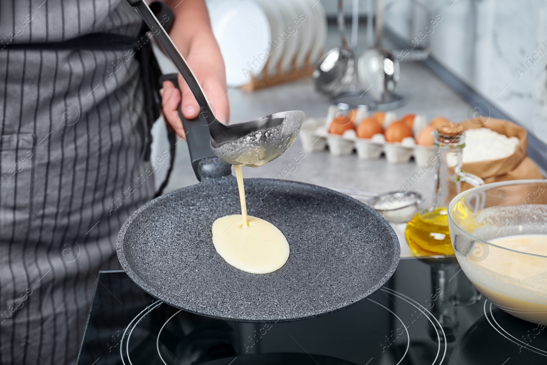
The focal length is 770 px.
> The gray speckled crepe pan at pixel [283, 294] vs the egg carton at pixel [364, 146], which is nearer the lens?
Depth-wise, of the gray speckled crepe pan at pixel [283, 294] and the egg carton at pixel [364, 146], the nearer is the gray speckled crepe pan.
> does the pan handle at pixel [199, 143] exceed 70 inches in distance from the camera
No
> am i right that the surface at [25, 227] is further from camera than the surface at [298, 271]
Yes
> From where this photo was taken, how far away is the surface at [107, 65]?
The estimated depth of the surface at [107, 65] from the camera is 32.7 inches.
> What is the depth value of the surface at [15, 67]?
The surface at [15, 67] has a depth from the camera of 29.8 inches.
